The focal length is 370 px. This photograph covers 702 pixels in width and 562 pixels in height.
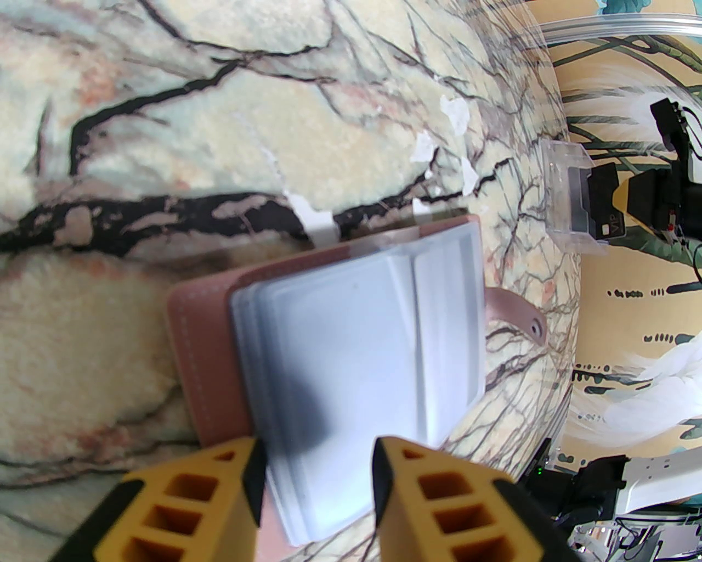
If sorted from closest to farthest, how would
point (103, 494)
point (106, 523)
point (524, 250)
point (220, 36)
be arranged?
point (106, 523), point (103, 494), point (220, 36), point (524, 250)

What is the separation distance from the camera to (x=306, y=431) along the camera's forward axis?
0.101 metres

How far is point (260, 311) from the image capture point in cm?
9.1

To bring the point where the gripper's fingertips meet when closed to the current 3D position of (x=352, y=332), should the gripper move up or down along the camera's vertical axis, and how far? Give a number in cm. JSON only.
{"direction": "up", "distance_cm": 2.7}

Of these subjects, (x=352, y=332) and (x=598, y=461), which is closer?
(x=352, y=332)

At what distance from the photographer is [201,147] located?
9.1 cm

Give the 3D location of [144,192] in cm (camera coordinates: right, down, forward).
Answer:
(-4.3, -1.9, 8.1)

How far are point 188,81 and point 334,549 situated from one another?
18.8 centimetres

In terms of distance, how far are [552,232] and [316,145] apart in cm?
33.2

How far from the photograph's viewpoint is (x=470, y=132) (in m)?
0.199

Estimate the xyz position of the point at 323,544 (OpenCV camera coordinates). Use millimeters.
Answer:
(2, 118, 124)

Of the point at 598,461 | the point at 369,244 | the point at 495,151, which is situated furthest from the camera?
the point at 598,461

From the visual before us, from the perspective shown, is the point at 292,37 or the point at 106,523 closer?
the point at 106,523

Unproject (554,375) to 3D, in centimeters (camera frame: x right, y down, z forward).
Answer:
(32.1, 14.2, 40.6)

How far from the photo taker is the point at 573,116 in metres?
0.553

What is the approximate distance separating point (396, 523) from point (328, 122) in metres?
0.121

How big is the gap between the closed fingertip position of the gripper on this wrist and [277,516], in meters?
0.040

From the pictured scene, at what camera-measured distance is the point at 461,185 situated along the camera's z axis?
0.186m

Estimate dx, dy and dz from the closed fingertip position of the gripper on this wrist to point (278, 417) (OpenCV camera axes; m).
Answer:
(-0.006, -0.005, 0.004)

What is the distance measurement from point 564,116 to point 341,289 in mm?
682

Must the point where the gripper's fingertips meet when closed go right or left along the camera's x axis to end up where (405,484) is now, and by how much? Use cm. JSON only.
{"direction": "right", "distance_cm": 2.3}

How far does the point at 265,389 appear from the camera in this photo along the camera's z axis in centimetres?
9.3

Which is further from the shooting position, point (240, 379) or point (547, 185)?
point (547, 185)

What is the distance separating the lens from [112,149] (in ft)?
0.244

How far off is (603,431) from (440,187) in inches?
30.48

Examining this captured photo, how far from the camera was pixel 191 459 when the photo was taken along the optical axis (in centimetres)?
7.3
